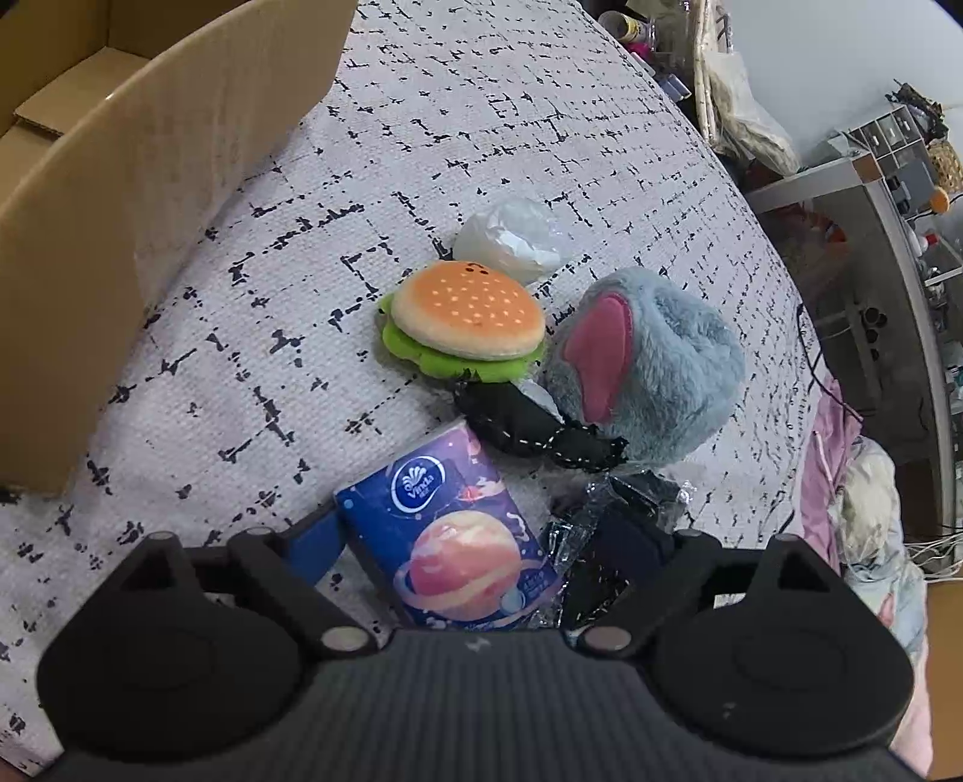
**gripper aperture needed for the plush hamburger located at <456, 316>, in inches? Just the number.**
2

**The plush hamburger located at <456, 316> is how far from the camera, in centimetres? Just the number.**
15

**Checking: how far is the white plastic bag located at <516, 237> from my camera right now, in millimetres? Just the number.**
169

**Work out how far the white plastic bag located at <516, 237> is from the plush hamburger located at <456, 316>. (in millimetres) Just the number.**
45

